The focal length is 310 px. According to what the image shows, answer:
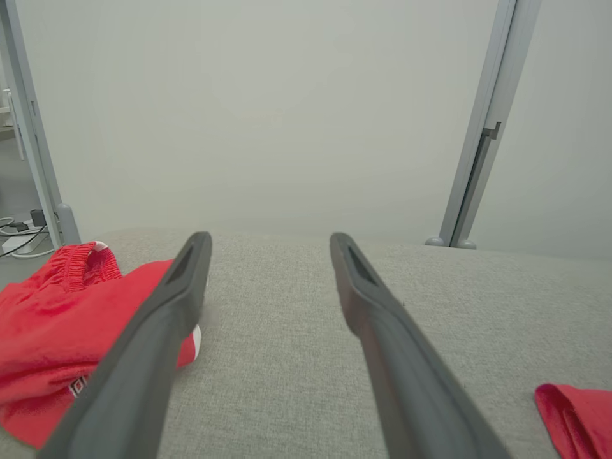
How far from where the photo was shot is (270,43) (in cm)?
59.2

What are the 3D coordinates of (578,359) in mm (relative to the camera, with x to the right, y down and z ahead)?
(221, 106, 263)

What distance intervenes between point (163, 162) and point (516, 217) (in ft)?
2.68

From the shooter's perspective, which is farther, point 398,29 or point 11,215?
point 11,215

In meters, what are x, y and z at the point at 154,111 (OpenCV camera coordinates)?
(-0.341, -0.267, 0.667)

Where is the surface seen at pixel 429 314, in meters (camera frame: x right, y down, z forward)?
(0.116, 0.080, 0.304)

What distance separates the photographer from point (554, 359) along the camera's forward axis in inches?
10.30

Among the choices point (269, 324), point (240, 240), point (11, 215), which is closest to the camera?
point (269, 324)

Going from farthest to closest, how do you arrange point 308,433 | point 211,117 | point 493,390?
point 211,117, point 493,390, point 308,433

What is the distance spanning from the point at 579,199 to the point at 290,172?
618 millimetres

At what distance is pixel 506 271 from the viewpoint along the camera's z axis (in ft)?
1.29

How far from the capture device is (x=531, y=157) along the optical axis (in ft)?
2.14

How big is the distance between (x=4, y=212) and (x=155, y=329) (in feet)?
5.86

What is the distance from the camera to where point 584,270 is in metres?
0.41

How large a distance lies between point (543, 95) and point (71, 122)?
101.9 cm

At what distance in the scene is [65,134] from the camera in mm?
706

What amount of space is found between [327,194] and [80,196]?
25.97 inches

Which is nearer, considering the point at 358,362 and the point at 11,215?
the point at 358,362

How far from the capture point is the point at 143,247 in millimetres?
403

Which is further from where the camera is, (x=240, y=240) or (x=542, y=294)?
(x=240, y=240)

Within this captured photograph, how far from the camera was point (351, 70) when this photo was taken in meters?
0.60

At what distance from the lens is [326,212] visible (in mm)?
741

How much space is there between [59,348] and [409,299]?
293mm
